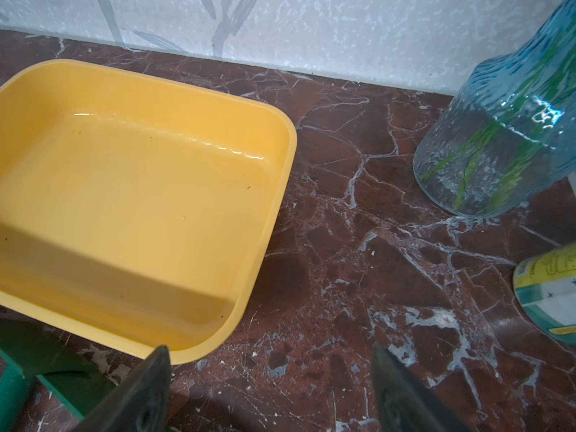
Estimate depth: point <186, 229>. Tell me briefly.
In camera coordinates, point <186, 229> has a depth of 27.1 cm.

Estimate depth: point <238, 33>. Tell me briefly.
In camera coordinates, point <238, 33> has a depth of 41.7 cm.

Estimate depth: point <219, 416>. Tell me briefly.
In camera coordinates, point <219, 416> has a depth of 20.4 cm.

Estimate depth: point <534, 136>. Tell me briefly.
In camera coordinates, point <534, 136> has a depth of 21.7 cm.

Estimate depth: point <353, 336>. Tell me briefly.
In camera coordinates, point <353, 336> has a depth of 24.2 cm.

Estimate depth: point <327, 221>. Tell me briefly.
In camera coordinates, point <327, 221> has a depth of 29.5 cm.

